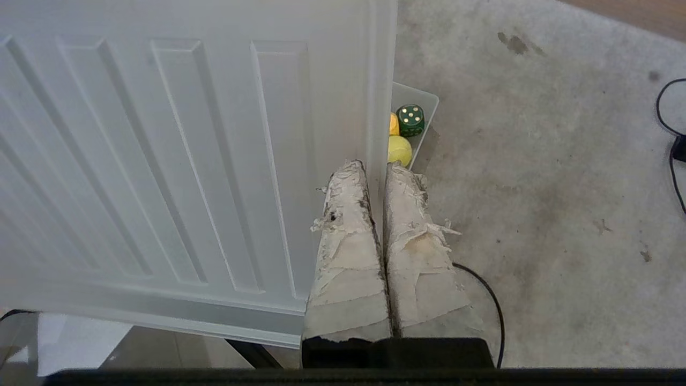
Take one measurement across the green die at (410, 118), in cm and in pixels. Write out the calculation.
Real span: about 5.9 cm
Opposite edges: (408, 104), (414, 135)
Apparent span = sqrt((414 - 408)^2 + (135 - 104)^2) = 32 px
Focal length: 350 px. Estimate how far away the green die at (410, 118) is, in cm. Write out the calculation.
Distance = focal length * real span / apparent span = 350 * 5.9 / 32 = 64.5 cm
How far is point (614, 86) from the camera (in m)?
0.695
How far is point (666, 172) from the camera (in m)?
0.642
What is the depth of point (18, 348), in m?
0.399
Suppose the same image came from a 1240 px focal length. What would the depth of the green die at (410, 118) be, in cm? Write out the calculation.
Distance = focal length * real span / apparent span = 1240 * 5.9 / 32 = 228.6 cm
